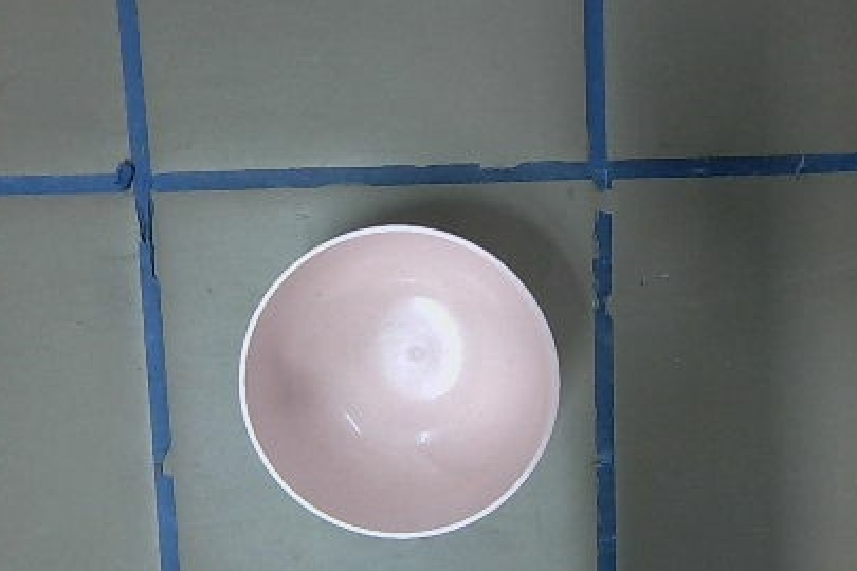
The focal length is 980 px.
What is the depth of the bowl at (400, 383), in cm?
47.6
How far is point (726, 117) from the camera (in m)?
0.509
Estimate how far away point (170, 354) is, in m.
0.525
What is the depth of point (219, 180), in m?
0.513
